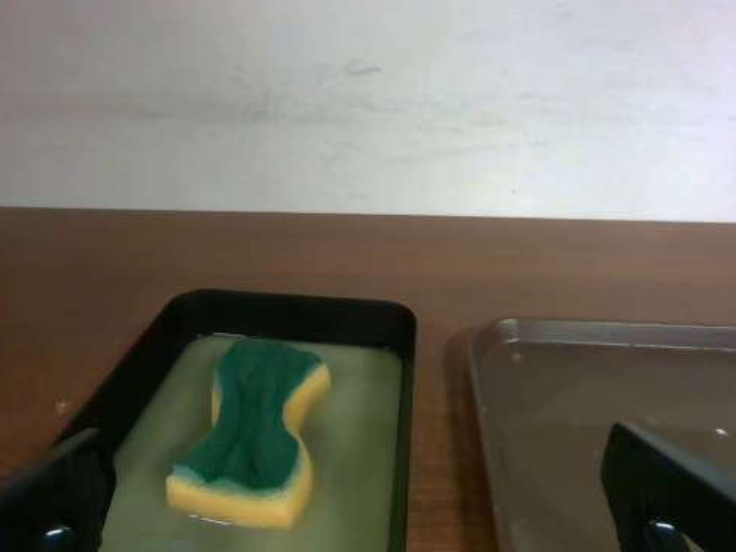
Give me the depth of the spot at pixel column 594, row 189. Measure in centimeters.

I'd estimate 60.2 cm.

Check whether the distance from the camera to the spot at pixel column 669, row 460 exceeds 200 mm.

nope

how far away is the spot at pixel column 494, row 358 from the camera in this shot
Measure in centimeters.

About 38.5 cm from the camera.

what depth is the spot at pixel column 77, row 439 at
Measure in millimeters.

I'd estimate 85 mm.

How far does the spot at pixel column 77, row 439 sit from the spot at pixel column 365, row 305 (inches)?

That's roughly 11.7 in.

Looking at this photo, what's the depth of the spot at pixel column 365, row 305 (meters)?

0.380 m or so.

